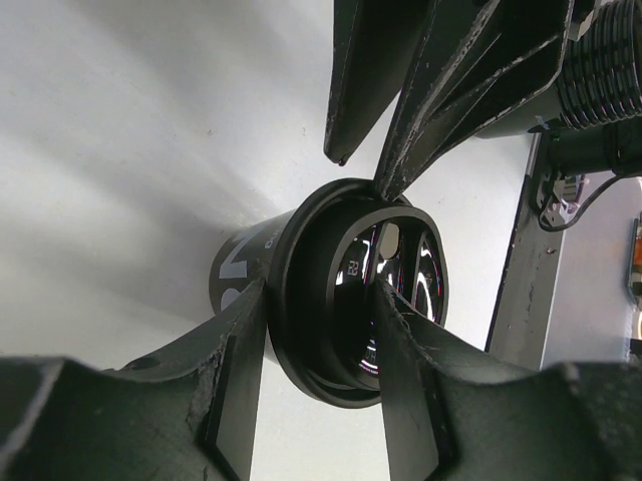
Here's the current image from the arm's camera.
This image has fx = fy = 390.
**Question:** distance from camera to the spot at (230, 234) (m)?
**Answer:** about 0.222 meters

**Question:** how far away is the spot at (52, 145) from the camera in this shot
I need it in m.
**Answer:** about 0.169 meters

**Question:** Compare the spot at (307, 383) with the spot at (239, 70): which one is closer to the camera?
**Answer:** the spot at (307, 383)

